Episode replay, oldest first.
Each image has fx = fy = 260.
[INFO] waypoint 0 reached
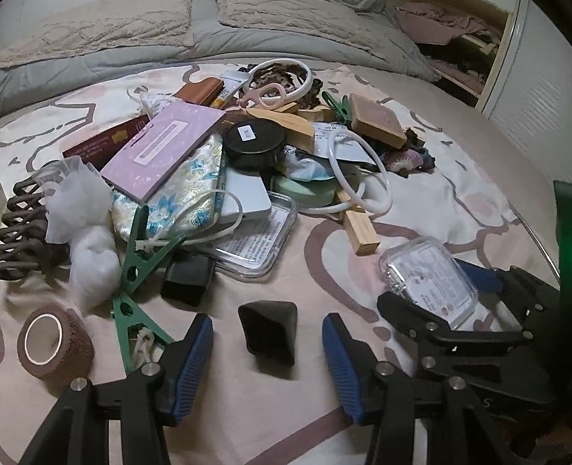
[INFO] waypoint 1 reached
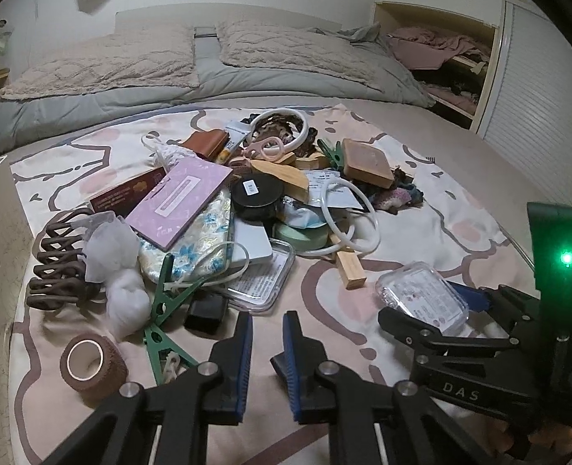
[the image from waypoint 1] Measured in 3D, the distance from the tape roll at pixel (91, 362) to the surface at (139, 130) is 0.421 m.
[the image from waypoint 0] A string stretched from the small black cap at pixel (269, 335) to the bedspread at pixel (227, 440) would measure 0.054 m.
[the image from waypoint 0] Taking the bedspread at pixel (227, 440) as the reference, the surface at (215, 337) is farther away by 0.035 m.
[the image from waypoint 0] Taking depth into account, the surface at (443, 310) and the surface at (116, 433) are 0.209 m apart.
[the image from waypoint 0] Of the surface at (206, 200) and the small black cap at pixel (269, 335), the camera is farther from the surface at (206, 200).
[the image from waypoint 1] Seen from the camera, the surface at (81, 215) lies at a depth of 0.174 m.
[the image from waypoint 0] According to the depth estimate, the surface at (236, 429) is 0.087 m from the camera.
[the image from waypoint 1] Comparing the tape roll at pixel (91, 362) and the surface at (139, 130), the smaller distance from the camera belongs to the tape roll at pixel (91, 362).
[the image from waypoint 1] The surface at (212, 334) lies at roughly 0.156 m from the camera.
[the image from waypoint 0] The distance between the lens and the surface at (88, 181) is 0.114 m.
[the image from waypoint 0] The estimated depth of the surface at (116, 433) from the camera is 0.072 m.
